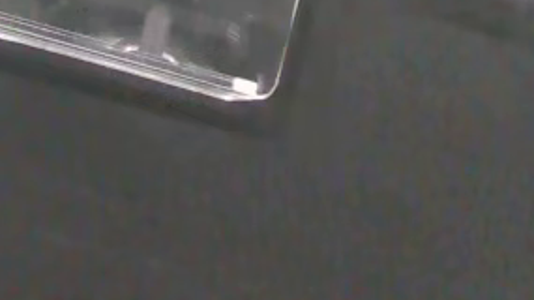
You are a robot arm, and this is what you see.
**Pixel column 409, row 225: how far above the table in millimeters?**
Its height is 0 mm.

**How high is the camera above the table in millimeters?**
The camera is at 316 mm.

